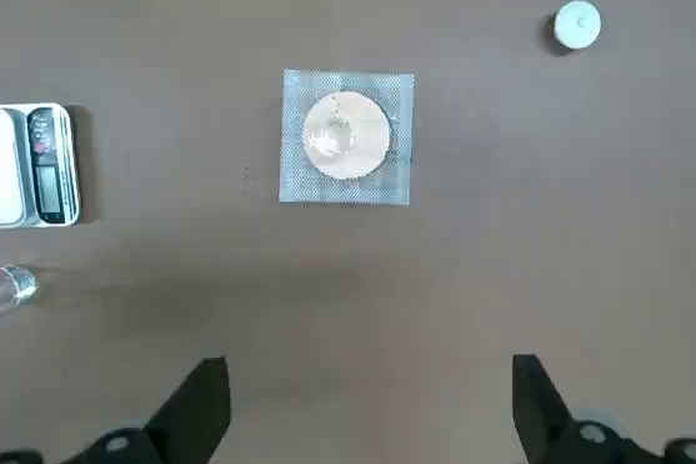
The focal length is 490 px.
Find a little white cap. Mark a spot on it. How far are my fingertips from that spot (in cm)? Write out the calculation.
Where the fingertips would meet: at (374, 359), depth ≈ 15.6 cm
Little white cap: at (579, 24), depth ≈ 54.0 cm
Forward = object depth − fingertip depth = 54.0 − 15.6 = 38.4 cm
Right of the fingertips ≈ 20.8 cm
Down from the fingertips ≈ -24.0 cm
Total distance = √(forward² + right² + down²) = √(38.4² + 20.8² + (-24.0)²) = 49.8 cm
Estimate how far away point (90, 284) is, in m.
0.614
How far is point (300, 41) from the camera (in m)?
0.581
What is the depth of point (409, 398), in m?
0.620
